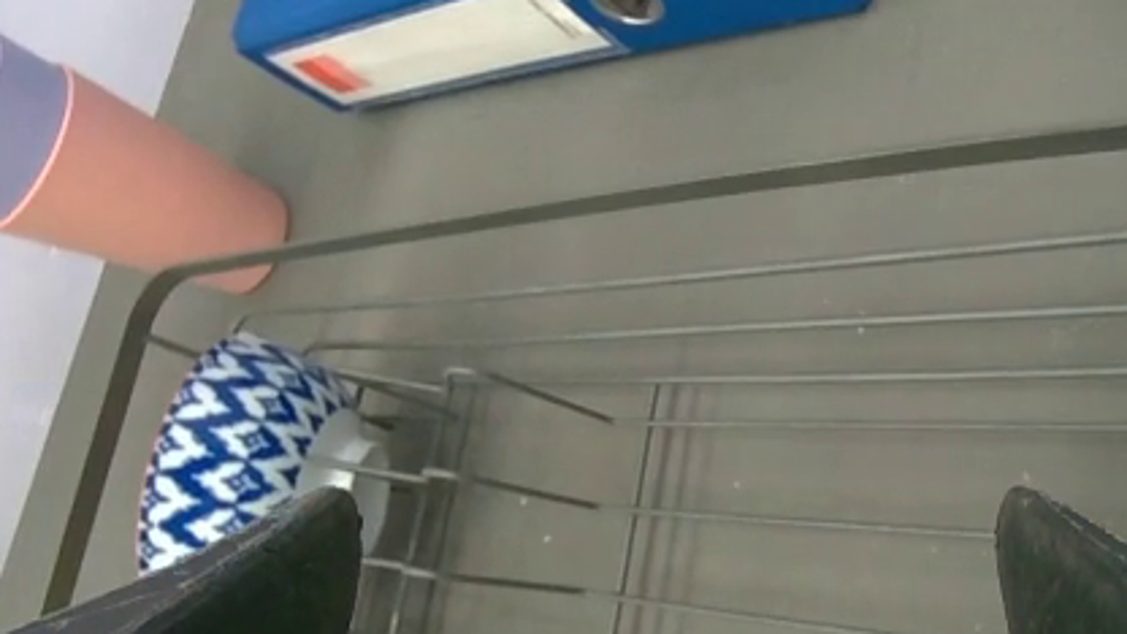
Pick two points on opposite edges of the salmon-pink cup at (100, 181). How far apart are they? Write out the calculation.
Physical size ≈ 7.6 cm
Endpoints: (68, 246), (137, 108)
Size in the image = √((137 − 68)² + (246 − 108)²) = 154 px
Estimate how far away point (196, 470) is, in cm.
34.9
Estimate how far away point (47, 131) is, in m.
0.48
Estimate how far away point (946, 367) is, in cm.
33.3
